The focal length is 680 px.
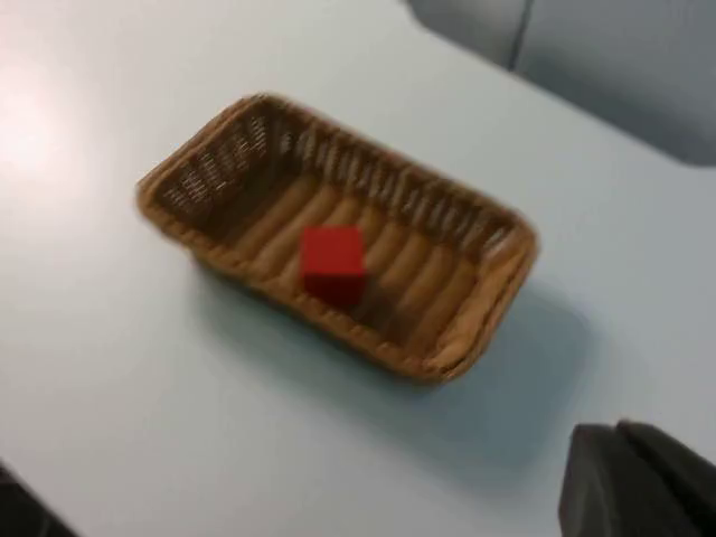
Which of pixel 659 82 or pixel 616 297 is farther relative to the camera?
pixel 659 82

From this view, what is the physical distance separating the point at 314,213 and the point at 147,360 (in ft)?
0.674

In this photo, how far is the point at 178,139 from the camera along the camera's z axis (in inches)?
26.41

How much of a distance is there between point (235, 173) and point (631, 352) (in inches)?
15.43

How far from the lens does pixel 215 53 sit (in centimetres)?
75.0

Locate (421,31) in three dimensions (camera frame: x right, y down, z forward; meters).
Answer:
(0.077, -0.308, 0.825)

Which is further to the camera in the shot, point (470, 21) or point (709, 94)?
point (470, 21)

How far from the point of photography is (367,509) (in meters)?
0.490

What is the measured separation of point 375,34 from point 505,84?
0.537 feet

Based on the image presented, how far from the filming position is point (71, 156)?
0.642 meters

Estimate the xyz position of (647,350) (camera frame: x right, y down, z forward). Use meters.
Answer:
(0.255, 0.055, 0.605)

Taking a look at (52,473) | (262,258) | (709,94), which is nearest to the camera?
(52,473)

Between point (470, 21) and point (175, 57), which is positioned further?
point (470, 21)

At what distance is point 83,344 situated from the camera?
537 millimetres

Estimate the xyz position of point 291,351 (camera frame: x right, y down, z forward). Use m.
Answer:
(-0.053, 0.052, 0.557)

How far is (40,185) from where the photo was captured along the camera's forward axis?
0.619 metres

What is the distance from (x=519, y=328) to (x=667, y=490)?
0.516 metres

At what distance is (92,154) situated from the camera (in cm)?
64.6

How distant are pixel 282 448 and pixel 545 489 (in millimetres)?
200

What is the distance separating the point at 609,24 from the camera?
2.454 ft

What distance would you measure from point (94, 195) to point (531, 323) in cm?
40.9

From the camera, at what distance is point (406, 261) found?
61.9cm

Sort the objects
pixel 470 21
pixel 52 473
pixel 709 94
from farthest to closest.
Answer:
pixel 470 21 > pixel 709 94 > pixel 52 473
